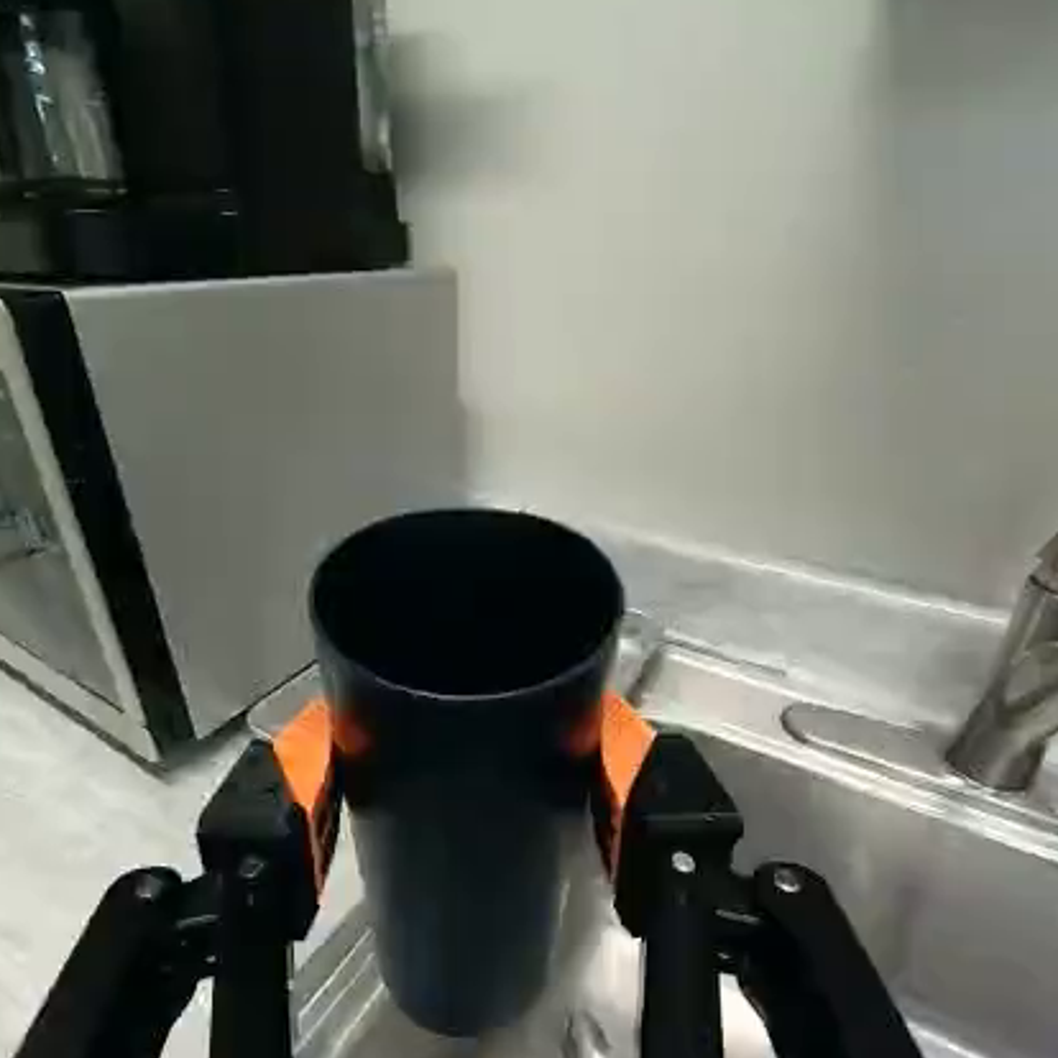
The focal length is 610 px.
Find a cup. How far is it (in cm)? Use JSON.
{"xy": [463, 622], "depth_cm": 19.7}
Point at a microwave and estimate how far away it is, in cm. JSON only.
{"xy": [106, 481], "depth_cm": 33.3}
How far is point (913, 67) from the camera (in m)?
0.378
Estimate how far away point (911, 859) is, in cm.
43.5
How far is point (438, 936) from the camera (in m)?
0.173
